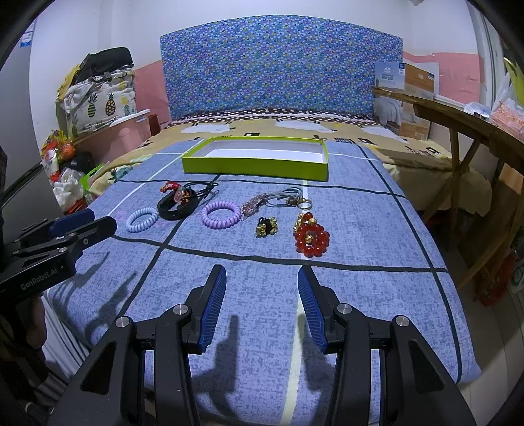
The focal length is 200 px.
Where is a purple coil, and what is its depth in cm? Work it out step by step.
Pixel: (213, 206)
Opposite edges: (200, 214), (240, 214)
Size in the image = 240 - 200 = 40 px
Actual size ~ 5.2 cm
Distance from the camera = focal length * actual size / size in the image = 200 * 5.2 / 40 = 26.0 cm
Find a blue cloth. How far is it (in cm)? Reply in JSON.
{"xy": [383, 263], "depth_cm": 18.0}
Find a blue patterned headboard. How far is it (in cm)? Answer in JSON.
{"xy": [279, 61], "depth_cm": 113.8}
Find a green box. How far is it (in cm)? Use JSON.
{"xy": [244, 148], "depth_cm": 47.5}
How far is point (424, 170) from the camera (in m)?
0.565
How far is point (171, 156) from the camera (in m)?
0.481
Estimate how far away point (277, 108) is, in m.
1.374
